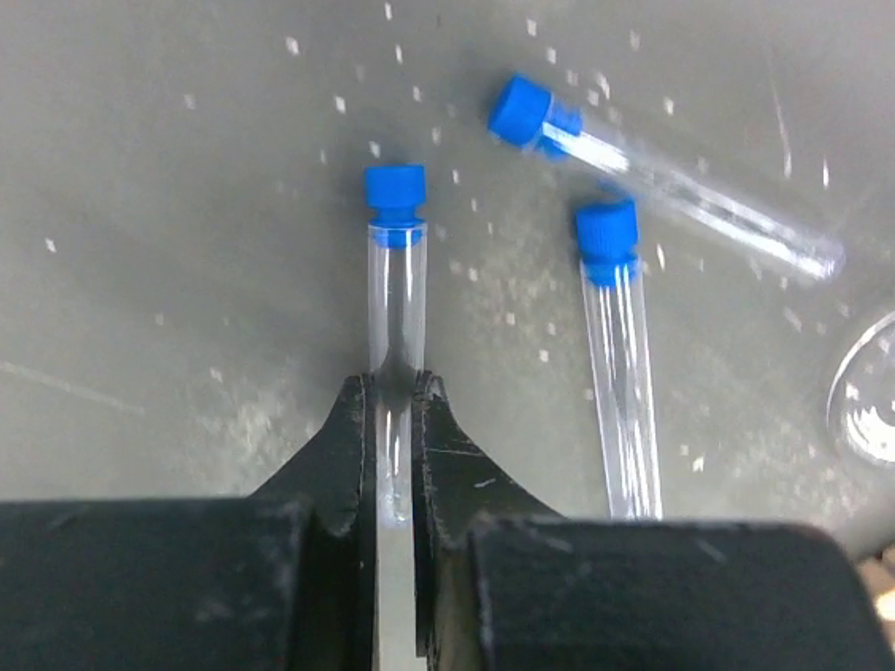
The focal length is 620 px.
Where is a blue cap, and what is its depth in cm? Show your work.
Location: (606, 226)
Opposite edges: (604, 204), (614, 284)
Apparent size = √((614 − 604)² + (284 − 204)²) = 81 px
Physical size ≈ 1.8 cm
Depth = focal length × physical size ÷ apparent size = 620 × 1.8 ÷ 81 = 13.8 cm
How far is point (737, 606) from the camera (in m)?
0.03
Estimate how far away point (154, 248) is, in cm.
14.2
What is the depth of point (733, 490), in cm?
16.2
